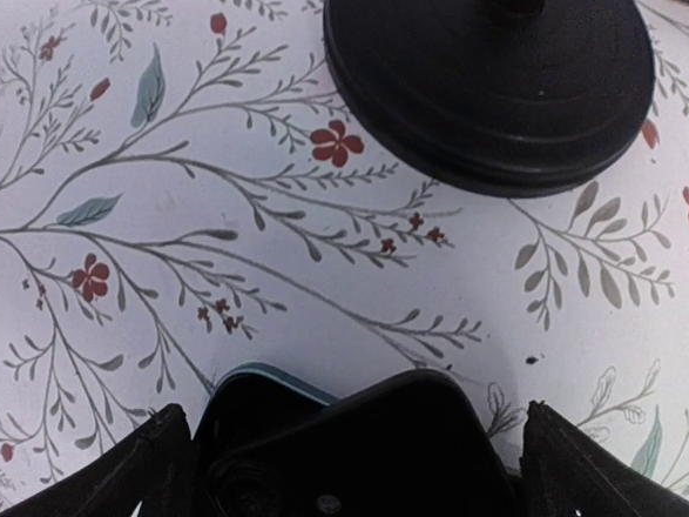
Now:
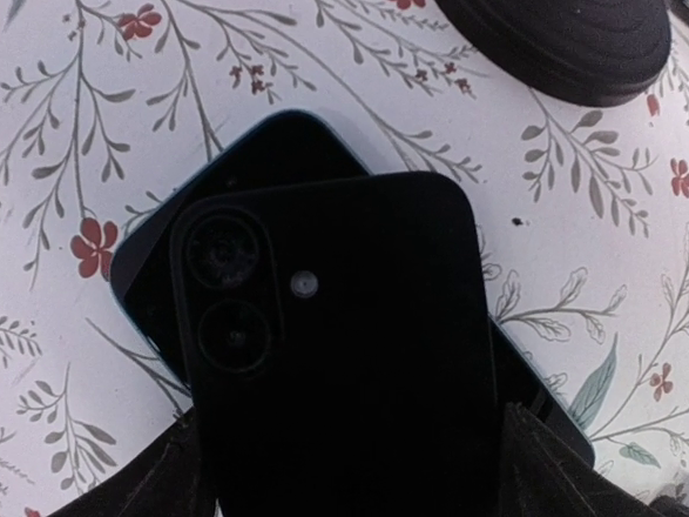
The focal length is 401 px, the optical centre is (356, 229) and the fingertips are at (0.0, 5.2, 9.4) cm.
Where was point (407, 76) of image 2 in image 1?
[374, 255]
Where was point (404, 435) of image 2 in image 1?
out of view
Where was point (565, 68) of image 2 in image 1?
[543, 174]
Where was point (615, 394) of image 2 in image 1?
[666, 454]
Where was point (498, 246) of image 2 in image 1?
[517, 391]
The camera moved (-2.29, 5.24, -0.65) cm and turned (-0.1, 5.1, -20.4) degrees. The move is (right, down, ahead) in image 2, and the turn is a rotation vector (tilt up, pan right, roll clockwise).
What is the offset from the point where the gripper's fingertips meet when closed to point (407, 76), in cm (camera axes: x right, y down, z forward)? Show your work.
In image 1: (374, 255)
Lens distortion: small
Without the rotation = (374, 255) rotated by (0.1, -5.1, 20.4) degrees = (329, 253)
Disparity in y = 253 - 76 = 177 px
Pixels from centre = 253 - 229 = 24 px
Depth = (focal length · move down - pixels from centre · move ahead) / disparity = (401 · 5.24 - 24 · (-0.65)) / 177 = (2101.24 - (-15.6)) / 177 = 2116.84 / 177 = 12.0 cm
Right of the camera ≈ 1.6 cm
Down from the camera ≈ -4.8 cm
From the fingertips = (right, down, depth) - fingertips = (1.6, -4.8, 12.0) - (0.0, 5.2, 9.4) = (1.6, -10.0, 2.6) cm
Would closing now pinch that exact spot? no
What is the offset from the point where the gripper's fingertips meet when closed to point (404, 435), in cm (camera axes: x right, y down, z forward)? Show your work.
In image 1: out of view, so can't triangulate
Estimated depth ≈ 8.1 cm
Right of the camera ≈ 1.1 cm
Down from the camera ≈ 4.6 cm
From the fingertips = (right, down, depth) - fingertips = (1.1, 4.6, 8.1) - (0.0, 5.2, 9.4) = (1.1, -0.6, -1.3) cm
Would closing now pinch that exact spot? maybe
